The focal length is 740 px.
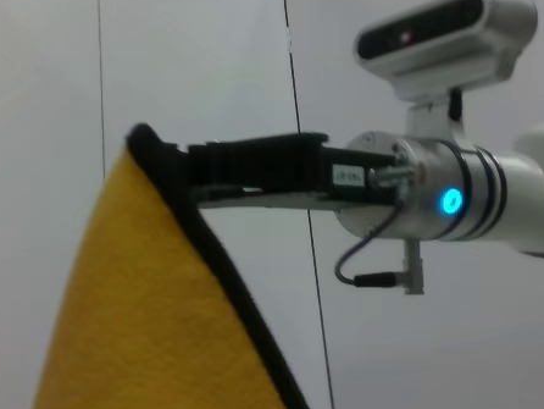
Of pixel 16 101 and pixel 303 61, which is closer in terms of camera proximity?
pixel 16 101

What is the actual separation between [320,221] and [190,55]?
0.867 ft

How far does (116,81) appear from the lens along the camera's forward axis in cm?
71.0

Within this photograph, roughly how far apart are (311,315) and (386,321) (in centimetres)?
8.6

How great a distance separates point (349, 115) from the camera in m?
0.987

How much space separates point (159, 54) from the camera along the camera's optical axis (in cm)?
78.1

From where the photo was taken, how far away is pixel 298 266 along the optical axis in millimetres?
890

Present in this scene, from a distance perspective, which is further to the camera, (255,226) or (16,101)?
(255,226)

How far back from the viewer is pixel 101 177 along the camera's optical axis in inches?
25.77

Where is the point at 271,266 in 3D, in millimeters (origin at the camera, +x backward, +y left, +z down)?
(-843, 1, 71)

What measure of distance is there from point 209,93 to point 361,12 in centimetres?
30.1

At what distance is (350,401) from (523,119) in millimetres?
374

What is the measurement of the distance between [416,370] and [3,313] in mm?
480

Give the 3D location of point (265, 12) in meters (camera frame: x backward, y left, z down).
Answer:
(-1.009, 0.010, -0.257)

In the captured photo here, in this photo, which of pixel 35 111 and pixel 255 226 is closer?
pixel 35 111

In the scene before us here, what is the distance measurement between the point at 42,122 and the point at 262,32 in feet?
1.466

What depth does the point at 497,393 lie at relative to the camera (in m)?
0.788

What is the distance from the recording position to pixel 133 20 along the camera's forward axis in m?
0.760

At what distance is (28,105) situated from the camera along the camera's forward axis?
1.985ft

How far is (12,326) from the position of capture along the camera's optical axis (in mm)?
534

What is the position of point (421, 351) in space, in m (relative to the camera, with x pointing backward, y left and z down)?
(-0.840, -0.165, 0.163)
